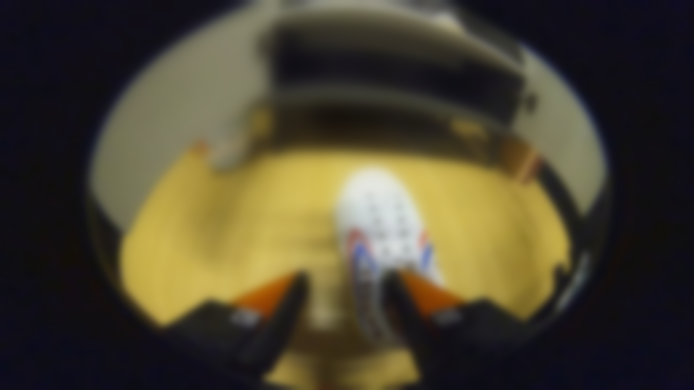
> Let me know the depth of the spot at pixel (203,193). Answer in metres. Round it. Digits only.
0.24
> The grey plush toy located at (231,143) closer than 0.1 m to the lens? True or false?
False
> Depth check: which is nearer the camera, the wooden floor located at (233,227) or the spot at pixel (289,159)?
wooden floor located at (233,227)
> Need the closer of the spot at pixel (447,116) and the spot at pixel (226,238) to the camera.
spot at pixel (226,238)
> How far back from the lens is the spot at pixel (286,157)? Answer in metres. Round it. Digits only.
0.32
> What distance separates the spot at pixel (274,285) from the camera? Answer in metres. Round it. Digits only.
0.11
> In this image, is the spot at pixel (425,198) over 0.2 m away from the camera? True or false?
True
